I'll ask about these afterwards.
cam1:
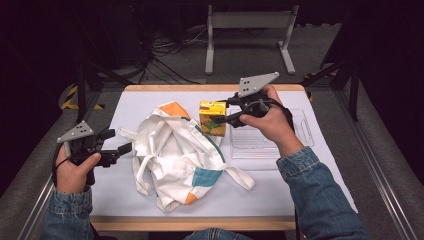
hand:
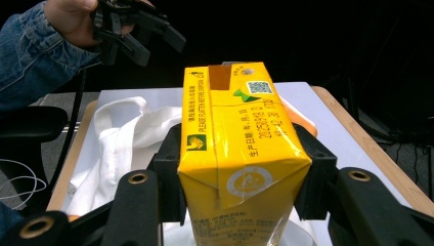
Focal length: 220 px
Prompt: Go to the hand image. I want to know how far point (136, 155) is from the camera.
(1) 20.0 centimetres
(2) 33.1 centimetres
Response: (2) 33.1 centimetres

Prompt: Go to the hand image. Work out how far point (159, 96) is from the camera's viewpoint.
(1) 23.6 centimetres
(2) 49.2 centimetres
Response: (2) 49.2 centimetres

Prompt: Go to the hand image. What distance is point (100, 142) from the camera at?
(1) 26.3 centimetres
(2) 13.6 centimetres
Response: (1) 26.3 centimetres

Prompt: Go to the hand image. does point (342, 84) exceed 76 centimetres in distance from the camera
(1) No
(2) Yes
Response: (2) Yes

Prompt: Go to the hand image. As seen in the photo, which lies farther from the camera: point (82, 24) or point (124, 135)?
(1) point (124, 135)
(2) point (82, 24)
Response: (2) point (82, 24)

